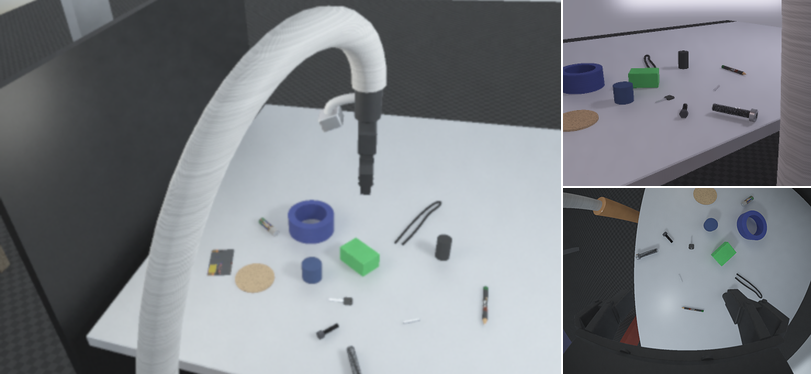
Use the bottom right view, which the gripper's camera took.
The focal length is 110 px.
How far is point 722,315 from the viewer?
495mm

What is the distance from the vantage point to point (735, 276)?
42.3cm

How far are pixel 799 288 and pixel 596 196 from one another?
85.70 inches

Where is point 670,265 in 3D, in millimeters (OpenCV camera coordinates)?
(-65, -60, 416)

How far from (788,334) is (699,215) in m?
2.911

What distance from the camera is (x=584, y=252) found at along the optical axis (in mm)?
1019

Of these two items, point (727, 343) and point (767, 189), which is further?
point (727, 343)

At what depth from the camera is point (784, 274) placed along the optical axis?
1.330 feet

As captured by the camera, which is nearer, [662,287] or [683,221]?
[683,221]

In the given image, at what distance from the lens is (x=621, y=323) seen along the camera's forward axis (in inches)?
55.71

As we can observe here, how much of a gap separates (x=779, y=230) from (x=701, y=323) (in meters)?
0.584

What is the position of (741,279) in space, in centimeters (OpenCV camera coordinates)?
(23.2, -0.4, 42.7)

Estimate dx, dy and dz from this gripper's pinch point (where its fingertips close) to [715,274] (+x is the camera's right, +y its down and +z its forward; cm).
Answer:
(12.2, -4.1, 32.4)

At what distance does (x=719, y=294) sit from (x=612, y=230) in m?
1.230

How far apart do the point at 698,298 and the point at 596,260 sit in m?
1.386

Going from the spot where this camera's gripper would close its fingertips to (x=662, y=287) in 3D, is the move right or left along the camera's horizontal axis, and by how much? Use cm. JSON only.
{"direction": "left", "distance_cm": 9.4}

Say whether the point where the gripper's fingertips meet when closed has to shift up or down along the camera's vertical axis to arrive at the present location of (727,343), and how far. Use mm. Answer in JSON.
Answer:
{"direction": "down", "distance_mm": 370}

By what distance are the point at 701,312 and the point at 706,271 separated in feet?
0.642

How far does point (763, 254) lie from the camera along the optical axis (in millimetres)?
381

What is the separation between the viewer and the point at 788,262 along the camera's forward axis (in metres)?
0.382

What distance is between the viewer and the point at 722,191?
0.989 feet

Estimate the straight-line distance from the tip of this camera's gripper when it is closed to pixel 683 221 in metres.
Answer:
0.342

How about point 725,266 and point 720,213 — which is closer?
point 720,213

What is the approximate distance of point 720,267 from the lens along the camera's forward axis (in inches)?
16.25

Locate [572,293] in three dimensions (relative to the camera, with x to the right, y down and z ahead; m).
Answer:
(-2.208, 0.235, 1.293)
